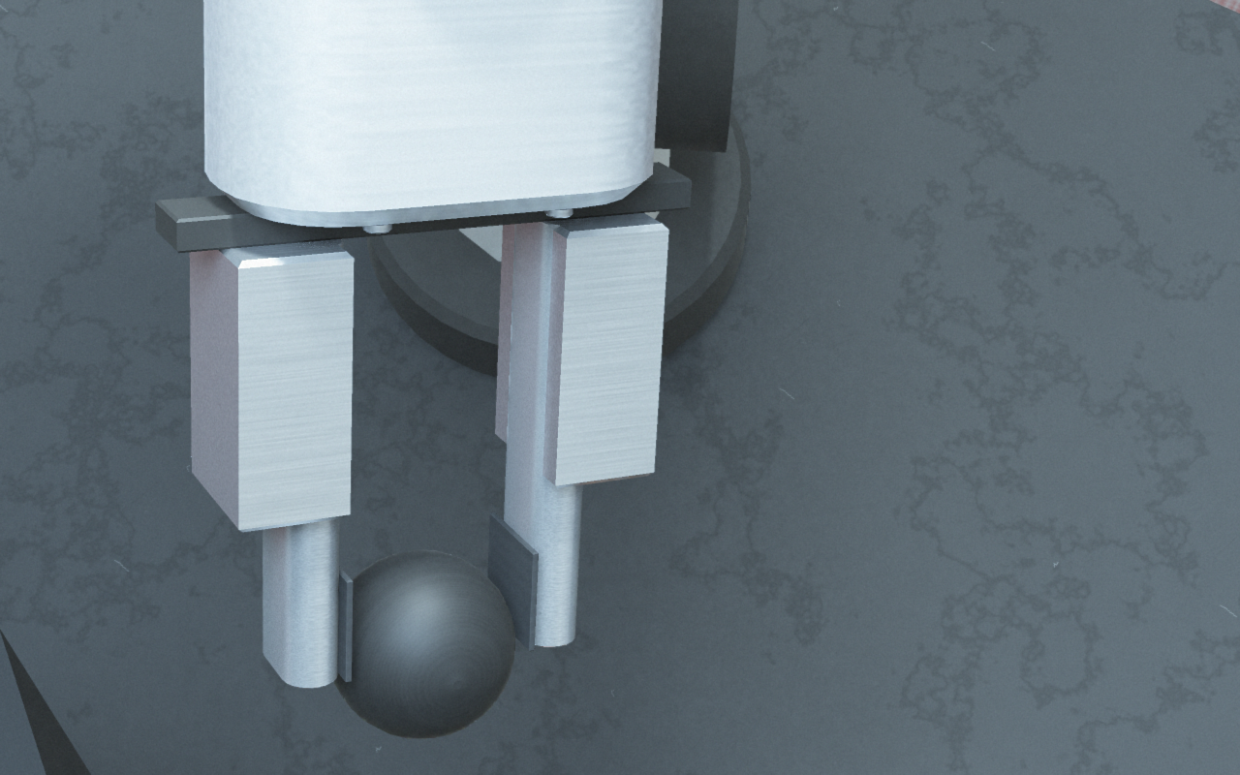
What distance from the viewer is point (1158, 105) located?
3.090 feet

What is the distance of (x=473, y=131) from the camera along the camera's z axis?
406mm

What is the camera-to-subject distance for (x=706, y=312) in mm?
887

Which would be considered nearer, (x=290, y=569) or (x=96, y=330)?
(x=290, y=569)

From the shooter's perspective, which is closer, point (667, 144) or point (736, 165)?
point (667, 144)

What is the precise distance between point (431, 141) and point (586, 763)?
45.3 cm

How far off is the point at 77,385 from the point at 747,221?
10.01 inches

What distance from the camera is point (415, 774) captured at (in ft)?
2.690

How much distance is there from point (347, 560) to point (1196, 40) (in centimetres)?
39.4

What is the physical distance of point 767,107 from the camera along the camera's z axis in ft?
3.082

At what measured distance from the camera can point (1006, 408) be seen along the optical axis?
88.3cm

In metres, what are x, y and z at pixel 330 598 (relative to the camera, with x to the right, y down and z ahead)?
(-0.052, 0.038, 0.438)

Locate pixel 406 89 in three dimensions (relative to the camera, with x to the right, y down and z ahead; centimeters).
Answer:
(-3.5, -4.9, 39.8)

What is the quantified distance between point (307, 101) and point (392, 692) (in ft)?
0.379

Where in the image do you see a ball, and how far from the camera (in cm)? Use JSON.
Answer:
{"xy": [426, 644], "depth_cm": 44.4}

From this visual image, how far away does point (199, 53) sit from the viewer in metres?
0.947

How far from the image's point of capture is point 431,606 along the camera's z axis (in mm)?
446

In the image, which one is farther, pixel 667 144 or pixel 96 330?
pixel 96 330
